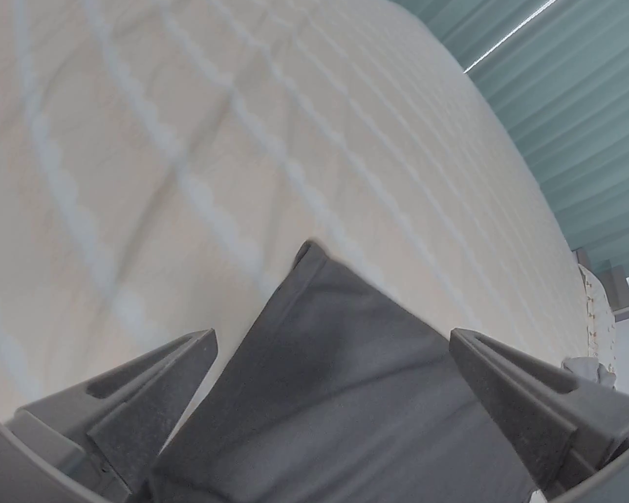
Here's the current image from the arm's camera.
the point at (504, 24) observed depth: 73 cm
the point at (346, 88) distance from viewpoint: 29 cm
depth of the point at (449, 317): 27 cm
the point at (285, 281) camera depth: 18 cm
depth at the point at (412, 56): 49 cm
